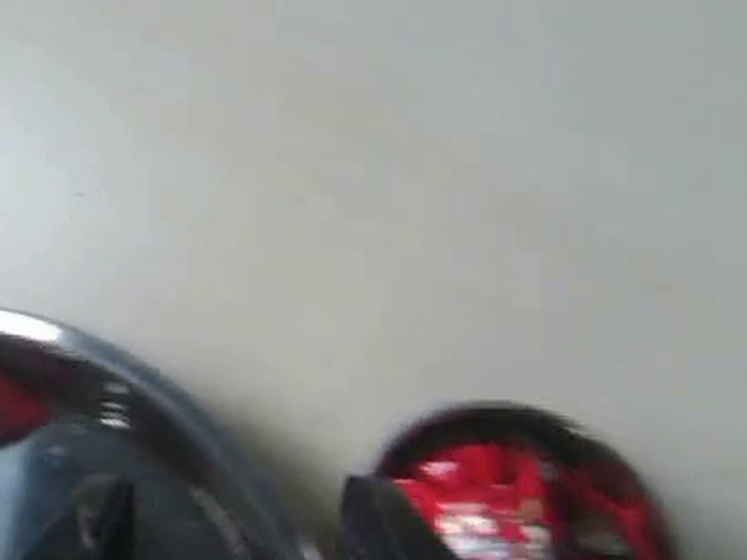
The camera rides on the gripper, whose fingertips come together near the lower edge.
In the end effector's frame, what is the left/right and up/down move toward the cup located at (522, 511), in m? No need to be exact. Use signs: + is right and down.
0.06, 0.03

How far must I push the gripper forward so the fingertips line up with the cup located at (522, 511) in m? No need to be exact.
0.06

